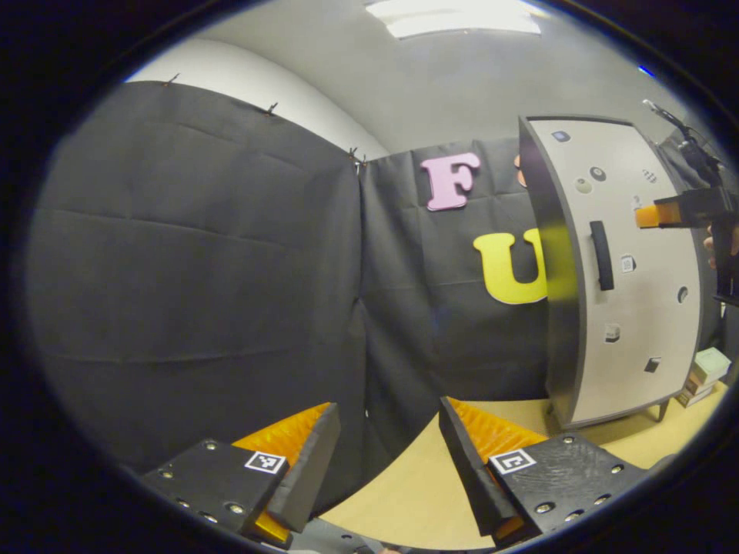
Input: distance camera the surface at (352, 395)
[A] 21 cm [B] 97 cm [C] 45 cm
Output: [B] 97 cm
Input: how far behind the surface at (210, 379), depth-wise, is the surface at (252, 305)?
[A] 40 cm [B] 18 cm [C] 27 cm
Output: [B] 18 cm
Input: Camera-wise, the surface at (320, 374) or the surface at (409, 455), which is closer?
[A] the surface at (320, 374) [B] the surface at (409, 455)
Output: [B] the surface at (409, 455)
